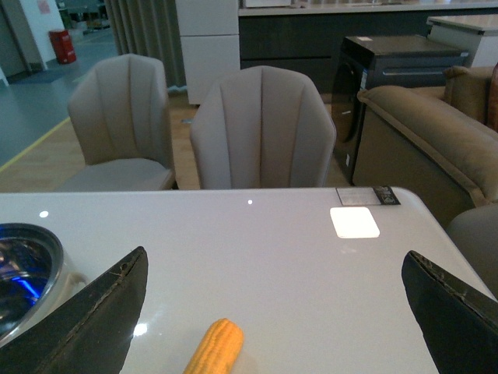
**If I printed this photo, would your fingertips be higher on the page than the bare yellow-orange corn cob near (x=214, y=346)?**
yes

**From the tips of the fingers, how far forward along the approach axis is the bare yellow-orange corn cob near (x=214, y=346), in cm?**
15.3

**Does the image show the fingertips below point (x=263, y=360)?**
no

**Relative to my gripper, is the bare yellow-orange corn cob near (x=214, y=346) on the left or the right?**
left

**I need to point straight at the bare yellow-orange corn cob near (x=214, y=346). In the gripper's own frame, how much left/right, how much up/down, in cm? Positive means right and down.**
(-5.1, 28.0)

